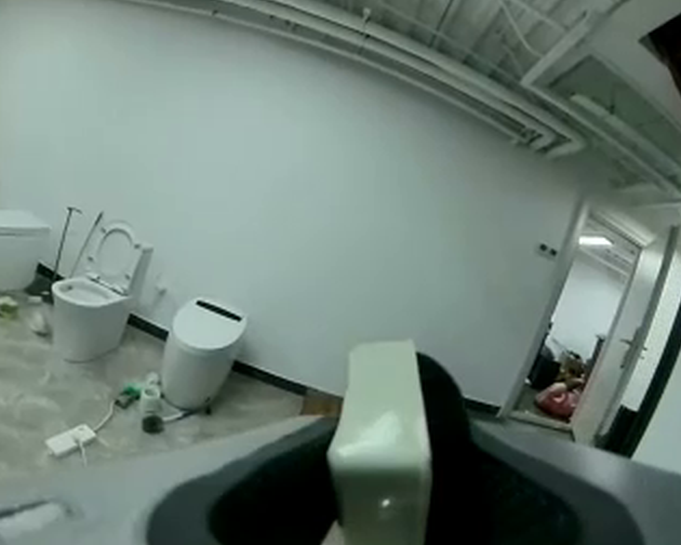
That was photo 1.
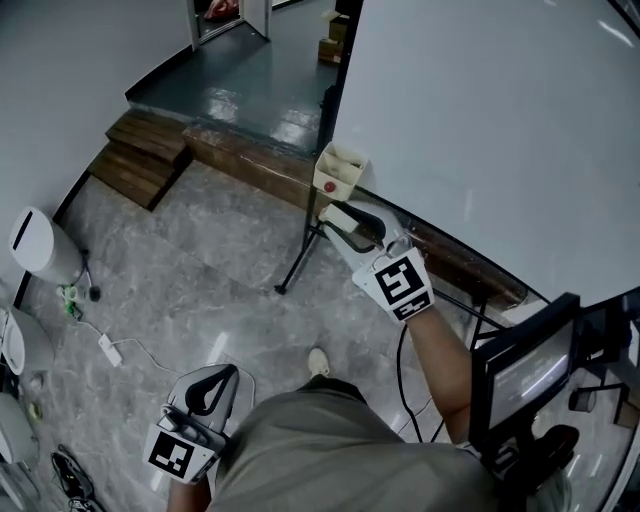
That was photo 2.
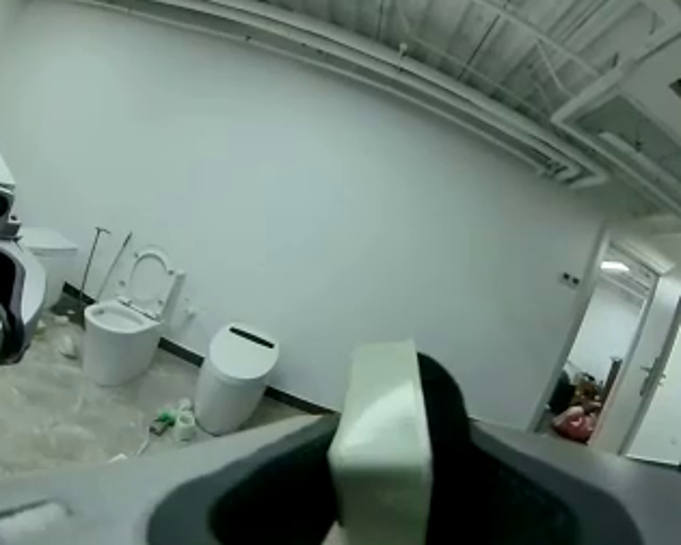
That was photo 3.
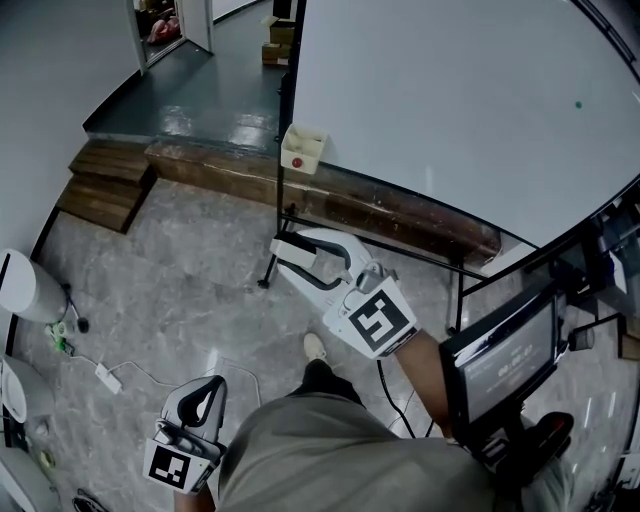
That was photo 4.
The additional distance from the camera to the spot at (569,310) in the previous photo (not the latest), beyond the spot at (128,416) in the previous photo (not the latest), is 0.7 meters.
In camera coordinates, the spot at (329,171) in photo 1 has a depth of 2.3 meters.
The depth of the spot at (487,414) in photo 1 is 2.5 meters.
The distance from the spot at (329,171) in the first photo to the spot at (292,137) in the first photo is 0.4 meters.
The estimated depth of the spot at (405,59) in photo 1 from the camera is 1.9 meters.
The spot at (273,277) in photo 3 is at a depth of 2.4 meters.
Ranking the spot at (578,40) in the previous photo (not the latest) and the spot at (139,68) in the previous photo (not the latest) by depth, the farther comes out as the spot at (139,68) in the previous photo (not the latest).
